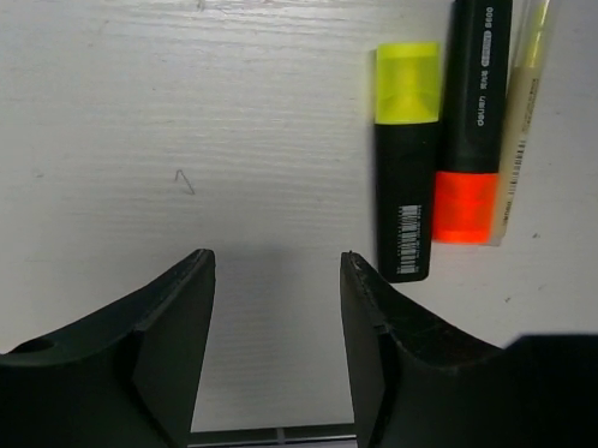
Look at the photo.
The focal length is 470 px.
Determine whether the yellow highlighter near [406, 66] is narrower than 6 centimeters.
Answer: Yes.
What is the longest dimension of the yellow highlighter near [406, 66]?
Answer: 10.3 centimeters.
